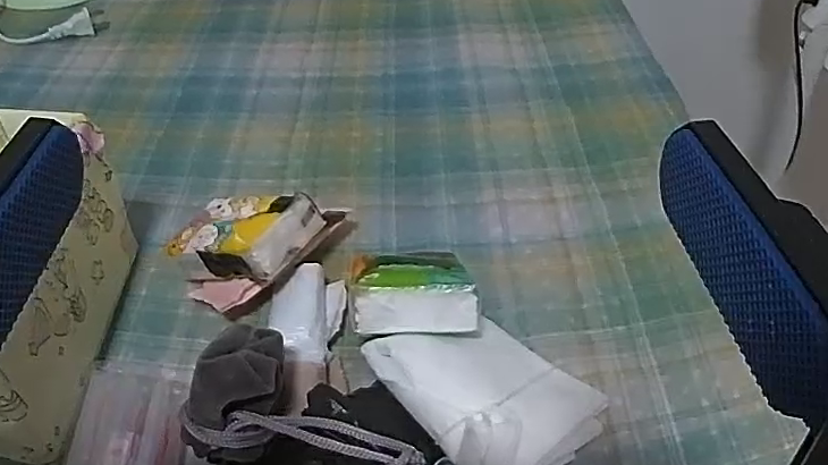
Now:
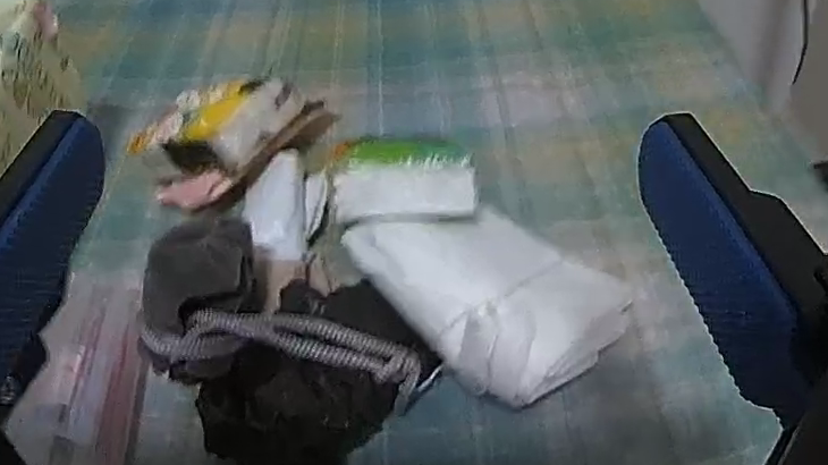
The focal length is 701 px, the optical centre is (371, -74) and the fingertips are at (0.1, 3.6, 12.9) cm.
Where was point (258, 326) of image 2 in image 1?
[288, 424]
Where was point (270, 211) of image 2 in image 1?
[296, 316]
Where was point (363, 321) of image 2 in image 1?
[377, 421]
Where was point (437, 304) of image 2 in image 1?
[440, 410]
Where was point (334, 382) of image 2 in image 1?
out of view
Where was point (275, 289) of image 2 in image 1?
[302, 391]
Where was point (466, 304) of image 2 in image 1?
[465, 412]
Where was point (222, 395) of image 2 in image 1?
out of view
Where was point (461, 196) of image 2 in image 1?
[464, 318]
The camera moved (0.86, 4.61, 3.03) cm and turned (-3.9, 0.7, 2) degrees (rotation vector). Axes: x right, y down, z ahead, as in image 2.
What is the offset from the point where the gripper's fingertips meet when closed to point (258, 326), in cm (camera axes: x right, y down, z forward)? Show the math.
Same point in image 1: (288, 424)
Lens distortion: large, but it has little effect on this depth
Corrected for the turn = (288, 424) rotated by (3.9, -0.7, -2) degrees = (299, 359)
Shift in x = 299 − 258 = 41 px
Pixels from centre = 299 − 371 = -72 px
Depth = (focal length × move right − pixels from centre × move ahead) ÷ shift = (701 × 0.86 − (-72) × 3.03) ÷ 41 = (602.86 − (-218.16)) ÷ 41 = 821.02 ÷ 41 = 20.0 cm
Right of the camera ≈ -3.7 cm
Down from the camera ≈ 13.1 cm
From the fingertips = (right, down, depth) − fingertips = (-3.7, 13.1, 20.0) − (0.1, 3.6, 12.9) = (-3.8, 9.5, 7.1) cm
Between the fingers? no
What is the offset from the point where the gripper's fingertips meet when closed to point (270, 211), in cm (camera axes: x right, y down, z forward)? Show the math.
Same point in image 1: (296, 316)
Lens distortion: too large to triangulate
Depth by eye ≈ 27.5 cm
Right of the camera ≈ -4.3 cm
Down from the camera ≈ 12.0 cm
From the fingertips = (right, down, depth) − fingertips = (-4.3, 12.0, 27.5) − (0.1, 3.6, 12.9) = (-4.4, 8.4, 14.6) cm
Between the fingers? no
